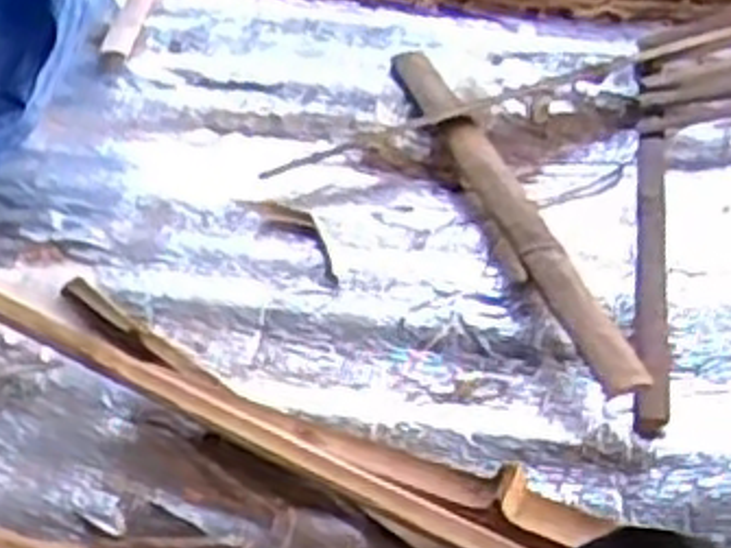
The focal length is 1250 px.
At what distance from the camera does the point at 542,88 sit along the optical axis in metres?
1.157

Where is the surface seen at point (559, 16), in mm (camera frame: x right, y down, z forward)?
(198, -261, 1283)

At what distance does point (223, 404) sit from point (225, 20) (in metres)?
0.536

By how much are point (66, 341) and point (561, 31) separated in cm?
62.1

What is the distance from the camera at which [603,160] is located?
1.080 meters

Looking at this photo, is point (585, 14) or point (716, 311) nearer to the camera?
point (716, 311)

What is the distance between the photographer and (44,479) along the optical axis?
2.716ft

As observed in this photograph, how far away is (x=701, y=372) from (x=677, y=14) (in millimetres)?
543

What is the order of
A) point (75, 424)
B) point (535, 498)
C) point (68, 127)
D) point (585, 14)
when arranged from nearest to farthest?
point (535, 498) → point (75, 424) → point (68, 127) → point (585, 14)

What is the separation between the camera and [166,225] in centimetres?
102.1

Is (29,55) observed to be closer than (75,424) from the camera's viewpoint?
No

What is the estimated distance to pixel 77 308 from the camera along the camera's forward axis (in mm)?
940

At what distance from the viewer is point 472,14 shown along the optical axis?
1.290 meters

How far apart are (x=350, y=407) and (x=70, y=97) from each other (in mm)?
462

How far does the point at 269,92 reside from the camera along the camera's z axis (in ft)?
3.858

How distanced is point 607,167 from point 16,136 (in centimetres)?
50.4

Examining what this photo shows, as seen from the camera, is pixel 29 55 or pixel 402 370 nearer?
pixel 402 370

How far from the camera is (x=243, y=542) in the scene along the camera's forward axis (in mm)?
779

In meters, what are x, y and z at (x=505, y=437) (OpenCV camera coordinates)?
(0.095, 0.111, 0.839)

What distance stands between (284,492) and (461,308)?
21.5 cm

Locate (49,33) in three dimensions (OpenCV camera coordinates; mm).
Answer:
(-248, -188, 1016)

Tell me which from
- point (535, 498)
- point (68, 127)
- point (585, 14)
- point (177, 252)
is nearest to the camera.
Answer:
point (535, 498)

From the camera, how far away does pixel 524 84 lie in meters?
1.163
